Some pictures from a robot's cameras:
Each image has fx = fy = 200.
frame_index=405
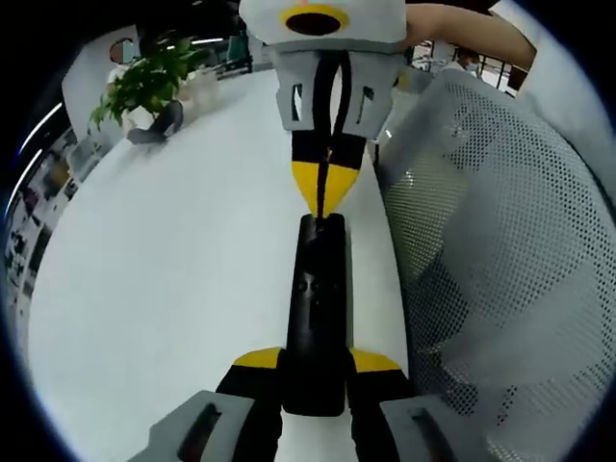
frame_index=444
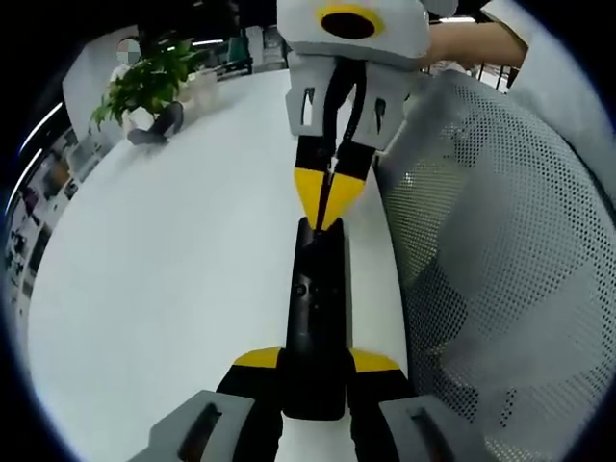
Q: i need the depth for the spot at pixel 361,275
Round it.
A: 0.15 metres.
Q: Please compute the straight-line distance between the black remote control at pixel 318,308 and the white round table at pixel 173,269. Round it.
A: 0.14 metres.
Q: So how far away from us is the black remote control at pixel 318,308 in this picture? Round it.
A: 0.13 metres.
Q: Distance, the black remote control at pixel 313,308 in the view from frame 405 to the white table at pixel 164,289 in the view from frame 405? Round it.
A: 0.15 metres.
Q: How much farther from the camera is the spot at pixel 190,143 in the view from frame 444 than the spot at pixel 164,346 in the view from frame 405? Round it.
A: 0.19 metres.
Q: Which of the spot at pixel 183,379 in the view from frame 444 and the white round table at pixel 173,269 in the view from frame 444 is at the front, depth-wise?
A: The spot at pixel 183,379 in the view from frame 444.
